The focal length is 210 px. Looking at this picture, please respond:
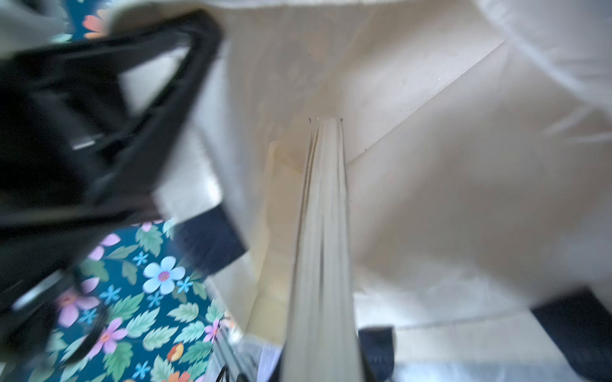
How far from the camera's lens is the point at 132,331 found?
0.536 m

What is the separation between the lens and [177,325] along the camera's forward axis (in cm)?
59.0

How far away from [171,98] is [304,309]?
86 mm

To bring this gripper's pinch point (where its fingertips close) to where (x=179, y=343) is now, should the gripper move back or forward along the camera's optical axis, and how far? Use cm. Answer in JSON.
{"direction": "forward", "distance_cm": 49.6}

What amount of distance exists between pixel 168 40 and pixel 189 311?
0.715 metres

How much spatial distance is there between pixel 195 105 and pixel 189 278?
66.8 cm

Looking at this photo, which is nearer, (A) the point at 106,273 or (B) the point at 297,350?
(B) the point at 297,350

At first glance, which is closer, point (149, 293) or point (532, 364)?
point (532, 364)

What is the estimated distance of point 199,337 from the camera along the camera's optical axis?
0.620 metres

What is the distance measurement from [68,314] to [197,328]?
0.913 ft

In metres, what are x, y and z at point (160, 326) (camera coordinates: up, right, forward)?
(-0.347, -0.412, 0.569)

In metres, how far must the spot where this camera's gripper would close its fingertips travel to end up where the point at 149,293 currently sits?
0.668

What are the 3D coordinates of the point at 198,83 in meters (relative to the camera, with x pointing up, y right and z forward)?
(0.038, -0.046, 0.084)

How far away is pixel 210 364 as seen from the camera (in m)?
0.597

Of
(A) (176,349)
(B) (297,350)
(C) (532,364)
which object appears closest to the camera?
(B) (297,350)

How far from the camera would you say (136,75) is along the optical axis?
90mm

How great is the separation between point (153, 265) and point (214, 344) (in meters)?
0.273

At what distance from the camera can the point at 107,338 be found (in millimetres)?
511

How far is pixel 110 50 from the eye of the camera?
86 mm

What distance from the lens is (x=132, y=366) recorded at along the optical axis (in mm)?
535

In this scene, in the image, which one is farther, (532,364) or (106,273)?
(106,273)

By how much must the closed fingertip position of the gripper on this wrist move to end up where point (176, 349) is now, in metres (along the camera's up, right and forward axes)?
(-0.368, -0.381, 0.492)

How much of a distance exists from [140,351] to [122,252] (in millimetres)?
242

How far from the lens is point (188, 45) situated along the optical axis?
0.281 ft

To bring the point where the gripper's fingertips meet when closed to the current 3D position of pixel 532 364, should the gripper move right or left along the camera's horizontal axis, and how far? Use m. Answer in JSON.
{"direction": "right", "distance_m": 0.156}

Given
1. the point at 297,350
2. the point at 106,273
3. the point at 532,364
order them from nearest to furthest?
the point at 297,350 < the point at 532,364 < the point at 106,273

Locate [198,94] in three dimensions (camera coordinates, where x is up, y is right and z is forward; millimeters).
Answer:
(34, -47, 85)
